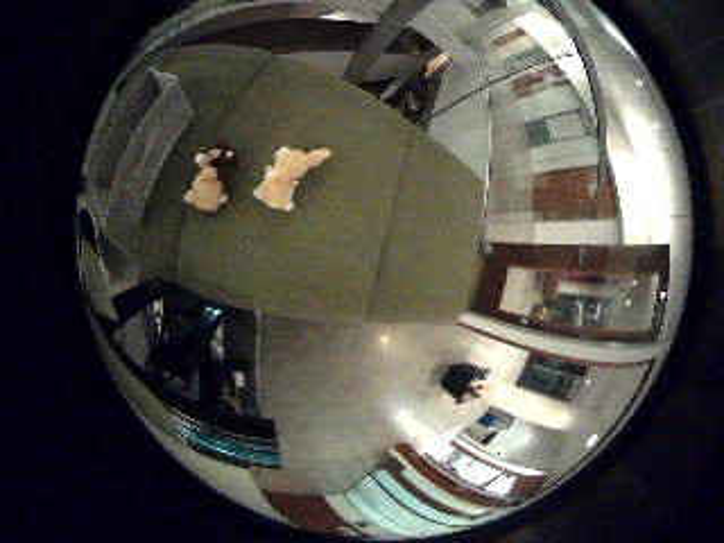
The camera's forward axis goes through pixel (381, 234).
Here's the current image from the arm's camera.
Q: closer to camera: pixel (388, 75) or the green table @ (374, 227)?
A: The green table @ (374, 227).
Q: Estimate, in the real 3D scene, the distance from pixel (388, 75) to the green table @ (374, 227). Report lengths in m.
A: 6.9 m.
Q: Out of pixel (254, 216) and pixel (306, 292), which is closer in?
A: Pixel (254, 216).
Q: Give the depth of pixel (521, 283) relative to the camera. Report lengths in m.
A: 2.0 m.
Q: How much more depth does pixel (419, 89) have than pixel (487, 175) in m?
A: 3.2 m.
Q: Depth estimate for pixel (378, 376), please. Report lengths in m.
A: 1.0 m.
